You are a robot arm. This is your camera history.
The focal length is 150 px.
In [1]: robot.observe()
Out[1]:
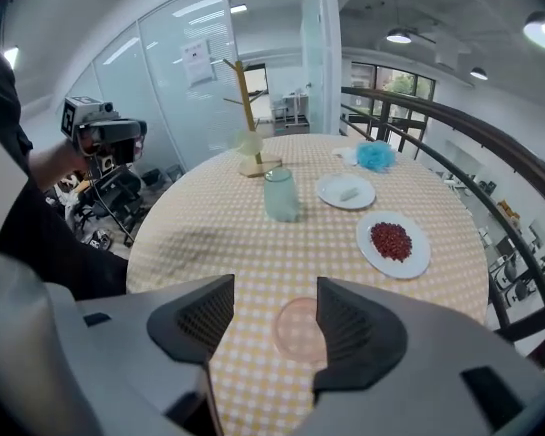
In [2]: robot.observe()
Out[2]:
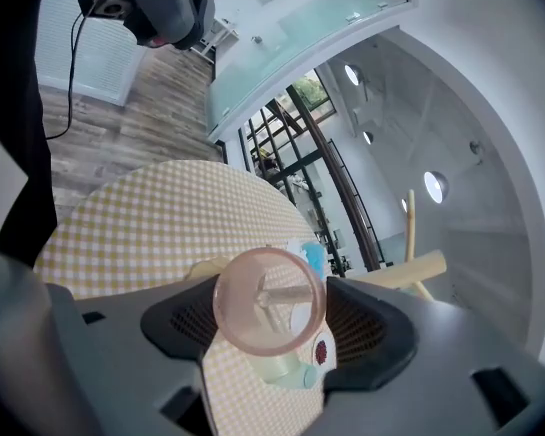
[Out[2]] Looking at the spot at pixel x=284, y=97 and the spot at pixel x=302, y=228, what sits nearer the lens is the spot at pixel x=302, y=228.
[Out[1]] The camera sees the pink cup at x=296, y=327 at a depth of 18.8 centimetres.
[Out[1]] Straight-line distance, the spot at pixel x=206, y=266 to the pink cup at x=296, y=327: 19.2 centimetres.
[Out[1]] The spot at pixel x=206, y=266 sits 27.6 centimetres from the camera.
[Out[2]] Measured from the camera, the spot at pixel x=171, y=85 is 120.0 centimetres away.
